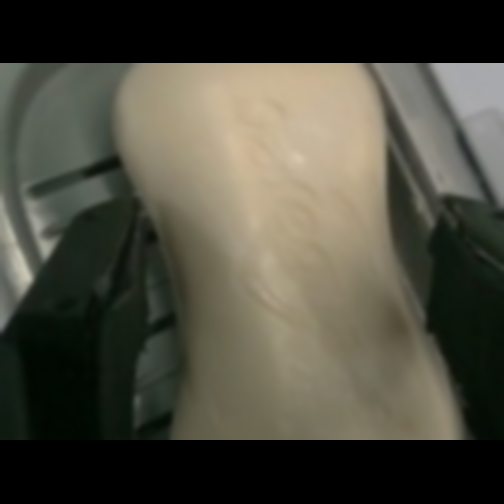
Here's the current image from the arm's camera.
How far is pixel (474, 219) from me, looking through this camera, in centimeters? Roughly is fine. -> About 9 cm
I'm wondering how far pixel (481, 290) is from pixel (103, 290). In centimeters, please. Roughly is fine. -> About 5 cm
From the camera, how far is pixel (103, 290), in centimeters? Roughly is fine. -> About 8 cm
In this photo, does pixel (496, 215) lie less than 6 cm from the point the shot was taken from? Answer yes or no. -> No
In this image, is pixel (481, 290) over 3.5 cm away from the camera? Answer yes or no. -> Yes
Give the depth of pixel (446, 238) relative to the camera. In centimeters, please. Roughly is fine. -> About 9 cm
